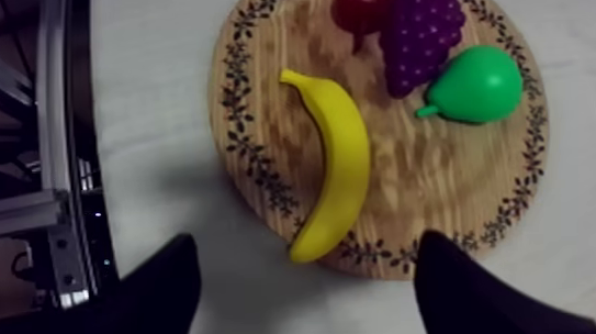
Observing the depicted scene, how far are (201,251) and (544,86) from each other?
0.35m

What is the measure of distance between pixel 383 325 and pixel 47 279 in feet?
0.89

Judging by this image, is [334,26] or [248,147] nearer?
[248,147]

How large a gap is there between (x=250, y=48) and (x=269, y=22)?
0.098 feet

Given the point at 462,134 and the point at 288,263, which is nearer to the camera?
the point at 288,263

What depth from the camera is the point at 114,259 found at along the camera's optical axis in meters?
0.30

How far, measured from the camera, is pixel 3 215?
27.2cm

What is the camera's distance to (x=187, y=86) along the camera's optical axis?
0.33 m

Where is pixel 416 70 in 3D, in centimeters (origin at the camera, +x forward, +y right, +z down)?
(32.4, 9.3, -7.7)

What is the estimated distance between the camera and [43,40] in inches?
12.97

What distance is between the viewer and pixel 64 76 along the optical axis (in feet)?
1.07

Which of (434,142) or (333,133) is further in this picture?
(434,142)

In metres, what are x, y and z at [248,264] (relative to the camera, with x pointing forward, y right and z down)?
(0.309, -0.037, 0.072)

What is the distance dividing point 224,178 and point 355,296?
0.437 ft

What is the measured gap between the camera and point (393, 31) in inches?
12.87

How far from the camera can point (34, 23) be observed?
0.33 metres

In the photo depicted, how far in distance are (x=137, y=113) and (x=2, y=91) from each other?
117mm

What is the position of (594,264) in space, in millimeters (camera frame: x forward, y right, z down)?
(340, 292, 97)

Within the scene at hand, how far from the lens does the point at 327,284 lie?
12.32 inches

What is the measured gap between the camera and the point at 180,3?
0.34 m

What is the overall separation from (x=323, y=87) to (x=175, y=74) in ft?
0.40
